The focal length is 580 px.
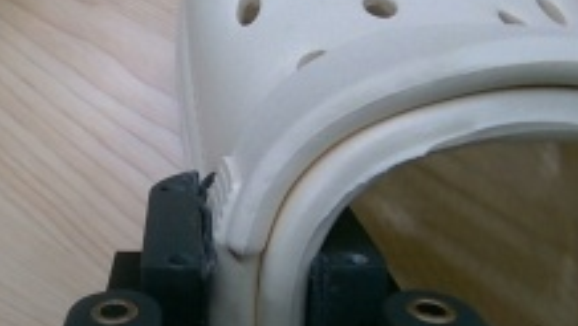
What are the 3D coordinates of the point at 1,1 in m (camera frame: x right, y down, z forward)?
(-0.125, -0.071, 0.237)

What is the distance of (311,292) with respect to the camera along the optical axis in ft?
0.26

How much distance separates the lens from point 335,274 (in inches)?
2.94

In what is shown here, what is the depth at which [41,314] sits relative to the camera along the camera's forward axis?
7.24 inches

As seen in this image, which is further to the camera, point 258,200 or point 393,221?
point 393,221

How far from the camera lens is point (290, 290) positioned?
0.08 meters

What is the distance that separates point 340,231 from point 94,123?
0.15m

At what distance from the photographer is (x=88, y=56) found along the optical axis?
0.22 m

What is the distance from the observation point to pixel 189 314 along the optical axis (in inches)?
2.99

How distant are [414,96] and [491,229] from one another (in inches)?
4.16

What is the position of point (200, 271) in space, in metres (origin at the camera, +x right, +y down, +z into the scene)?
(-0.012, 0.014, 0.075)

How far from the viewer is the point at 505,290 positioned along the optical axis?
6.45 inches

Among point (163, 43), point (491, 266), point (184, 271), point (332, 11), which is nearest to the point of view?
point (184, 271)

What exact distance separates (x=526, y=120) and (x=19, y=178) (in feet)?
0.60

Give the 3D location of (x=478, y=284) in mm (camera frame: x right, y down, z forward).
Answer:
(51, 34, 167)

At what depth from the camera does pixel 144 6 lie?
0.23 meters

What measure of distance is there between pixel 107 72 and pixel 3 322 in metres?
0.10

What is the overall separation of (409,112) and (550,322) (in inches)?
3.99

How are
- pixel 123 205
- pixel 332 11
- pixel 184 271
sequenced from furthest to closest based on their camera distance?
pixel 123 205 > pixel 332 11 > pixel 184 271

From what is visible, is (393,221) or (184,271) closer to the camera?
(184,271)

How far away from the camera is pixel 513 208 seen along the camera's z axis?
0.17 m

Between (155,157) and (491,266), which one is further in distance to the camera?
(155,157)
